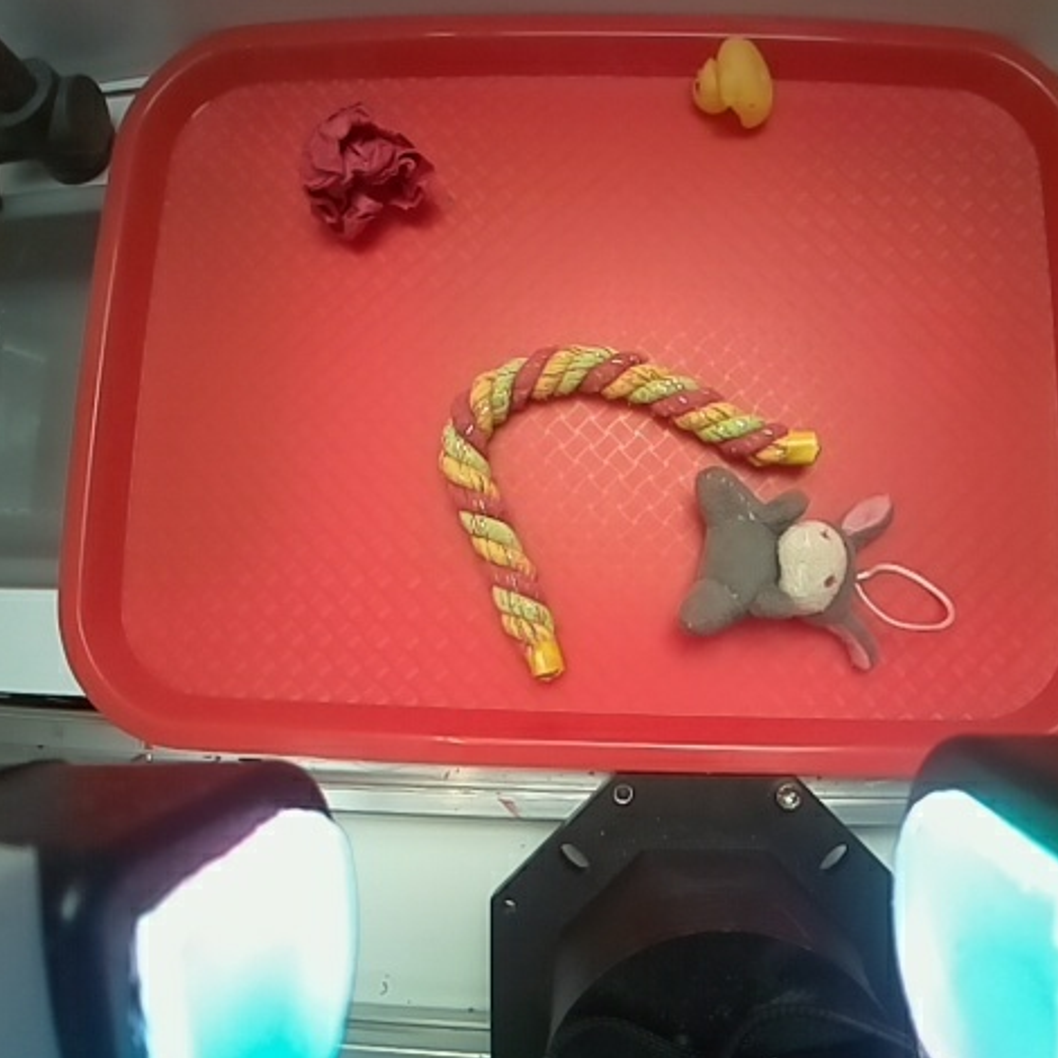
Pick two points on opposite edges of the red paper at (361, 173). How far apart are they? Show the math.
Real size ~ 4.7 cm
Endpoints: (317, 218), (400, 135)
Size in pixels = sqrt((400 - 317)**2 + (218 - 135)**2) = 117 px
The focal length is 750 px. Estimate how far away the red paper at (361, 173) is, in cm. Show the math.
Distance from the camera = focal length * real size / size in pixels = 750 * 4.7 / 117 = 30.1 cm
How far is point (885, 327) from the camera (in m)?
0.297
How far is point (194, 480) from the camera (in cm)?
29.9
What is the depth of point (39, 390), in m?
0.309
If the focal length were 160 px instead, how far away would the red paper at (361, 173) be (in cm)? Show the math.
Distance from the camera = focal length * real size / size in pixels = 160 * 4.7 / 117 = 6.4 cm
